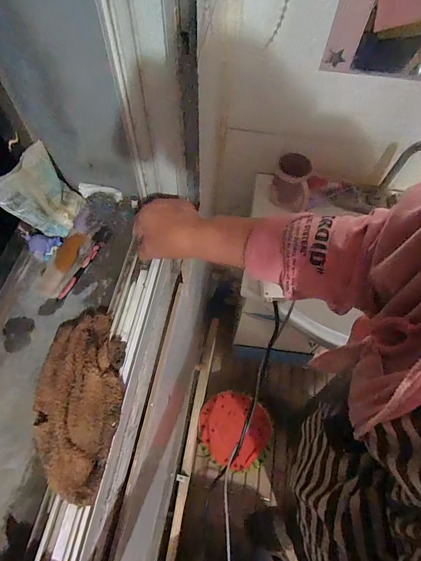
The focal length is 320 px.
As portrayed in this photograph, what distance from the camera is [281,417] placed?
112.8cm

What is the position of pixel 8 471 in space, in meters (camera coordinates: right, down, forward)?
(-0.258, 0.243, 0.392)

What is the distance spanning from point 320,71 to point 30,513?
2.811 ft

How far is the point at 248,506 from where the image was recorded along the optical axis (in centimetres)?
109.2

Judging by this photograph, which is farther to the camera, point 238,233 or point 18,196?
point 18,196

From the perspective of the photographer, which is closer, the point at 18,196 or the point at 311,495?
the point at 311,495

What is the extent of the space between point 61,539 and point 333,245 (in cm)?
45.0

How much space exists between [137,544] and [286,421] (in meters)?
0.589

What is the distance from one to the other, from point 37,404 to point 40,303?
16.3 centimetres

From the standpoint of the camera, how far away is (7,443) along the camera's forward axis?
1.336 ft

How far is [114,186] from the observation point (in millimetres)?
576

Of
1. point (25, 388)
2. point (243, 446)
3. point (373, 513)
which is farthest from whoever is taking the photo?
point (243, 446)

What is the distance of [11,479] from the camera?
387 mm

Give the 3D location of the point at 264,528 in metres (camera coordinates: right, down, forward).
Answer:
(0.180, 0.827, 1.043)

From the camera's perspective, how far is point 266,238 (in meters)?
0.393

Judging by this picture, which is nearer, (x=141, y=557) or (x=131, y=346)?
(x=131, y=346)

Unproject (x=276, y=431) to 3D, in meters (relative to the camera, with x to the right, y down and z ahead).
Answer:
(0.229, 0.526, 1.101)

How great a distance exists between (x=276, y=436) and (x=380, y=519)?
2.910ft

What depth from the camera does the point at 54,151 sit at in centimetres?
52.3

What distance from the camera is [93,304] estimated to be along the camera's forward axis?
50.1 centimetres

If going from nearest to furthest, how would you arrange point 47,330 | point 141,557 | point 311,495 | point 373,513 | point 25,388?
point 373,513, point 311,495, point 25,388, point 47,330, point 141,557

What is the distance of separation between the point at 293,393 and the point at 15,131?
3.607 feet

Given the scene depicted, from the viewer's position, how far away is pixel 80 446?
0.363 m
